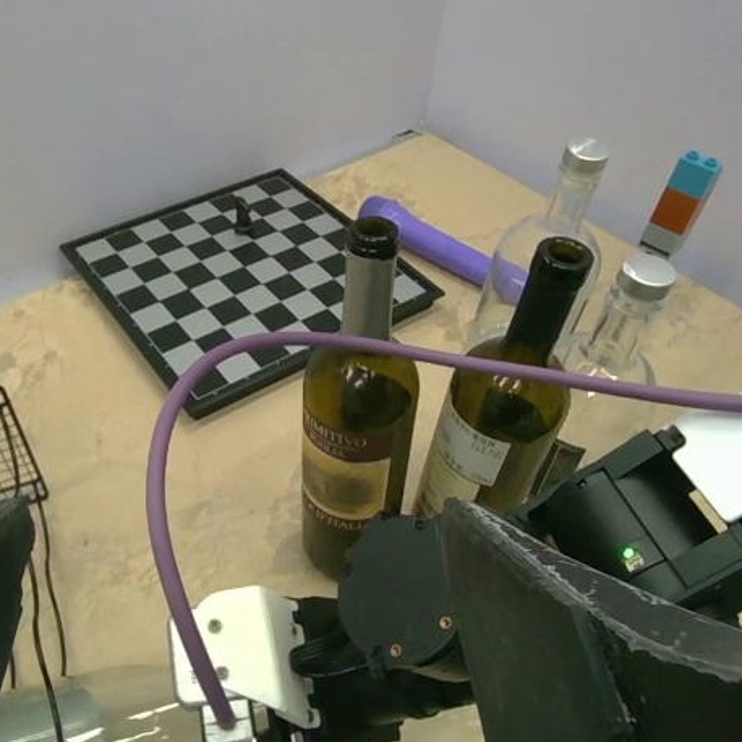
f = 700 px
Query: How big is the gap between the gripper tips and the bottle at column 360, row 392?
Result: 27.6 cm.
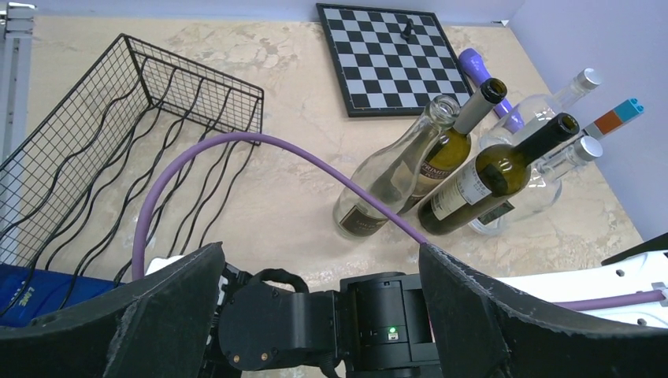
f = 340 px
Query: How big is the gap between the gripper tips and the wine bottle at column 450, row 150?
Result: 33.0 cm.
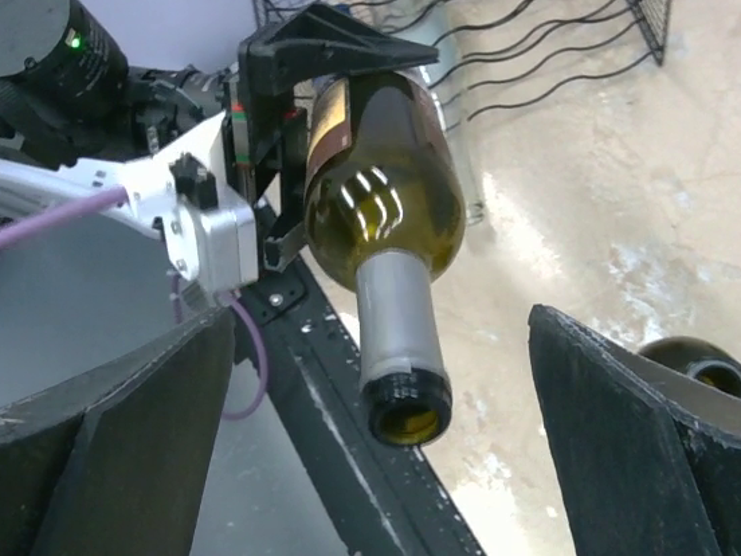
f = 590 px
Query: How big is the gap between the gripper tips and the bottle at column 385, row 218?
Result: 9.8 cm.
